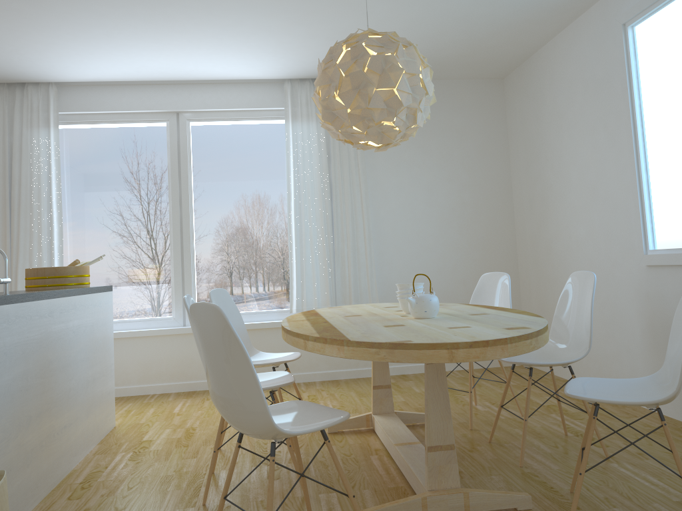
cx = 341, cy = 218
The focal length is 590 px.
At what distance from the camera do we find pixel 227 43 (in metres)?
4.41

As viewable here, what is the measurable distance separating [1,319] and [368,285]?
10.8 feet

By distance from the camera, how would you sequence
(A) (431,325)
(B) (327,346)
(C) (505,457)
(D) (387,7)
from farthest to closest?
(D) (387,7), (C) (505,457), (A) (431,325), (B) (327,346)

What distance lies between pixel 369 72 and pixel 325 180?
2486mm

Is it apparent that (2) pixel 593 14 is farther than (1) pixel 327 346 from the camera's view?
Yes

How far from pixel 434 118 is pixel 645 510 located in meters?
3.89

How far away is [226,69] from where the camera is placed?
16.3ft

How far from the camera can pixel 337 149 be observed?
17.5 ft

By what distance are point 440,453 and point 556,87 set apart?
3308mm

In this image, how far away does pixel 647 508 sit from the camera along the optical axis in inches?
89.5

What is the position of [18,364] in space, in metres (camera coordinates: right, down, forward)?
(-1.38, 0.63, 2.51)

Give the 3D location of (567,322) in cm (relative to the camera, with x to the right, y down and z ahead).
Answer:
(122, 56, 318)

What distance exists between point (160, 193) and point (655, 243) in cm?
392

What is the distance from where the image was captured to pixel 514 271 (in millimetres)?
5500

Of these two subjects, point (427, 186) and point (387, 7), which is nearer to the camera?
point (387, 7)

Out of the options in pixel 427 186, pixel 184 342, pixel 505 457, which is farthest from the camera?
pixel 427 186

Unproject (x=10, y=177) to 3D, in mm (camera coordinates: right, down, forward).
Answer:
(-2800, -348, 4992)

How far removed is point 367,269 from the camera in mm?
5248

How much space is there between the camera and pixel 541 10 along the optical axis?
4.12 metres

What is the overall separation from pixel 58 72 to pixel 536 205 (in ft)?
13.6

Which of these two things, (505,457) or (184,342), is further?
(184,342)

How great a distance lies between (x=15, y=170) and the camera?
4957mm

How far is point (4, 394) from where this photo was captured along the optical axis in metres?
2.38
